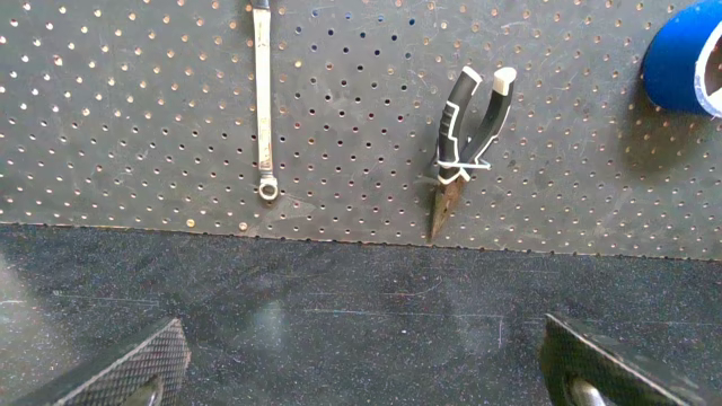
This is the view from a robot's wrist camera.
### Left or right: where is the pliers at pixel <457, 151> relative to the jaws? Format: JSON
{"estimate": "right"}

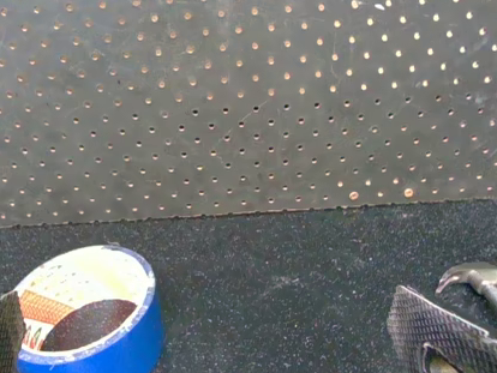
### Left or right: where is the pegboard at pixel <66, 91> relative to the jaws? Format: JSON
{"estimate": "left"}

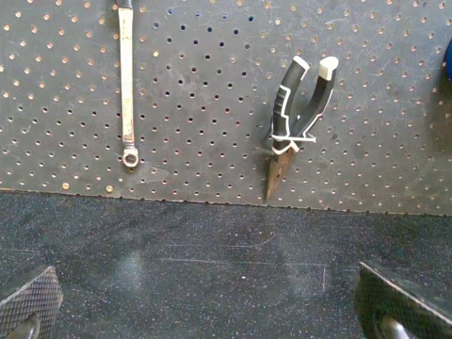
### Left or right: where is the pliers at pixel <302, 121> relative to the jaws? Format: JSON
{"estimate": "right"}

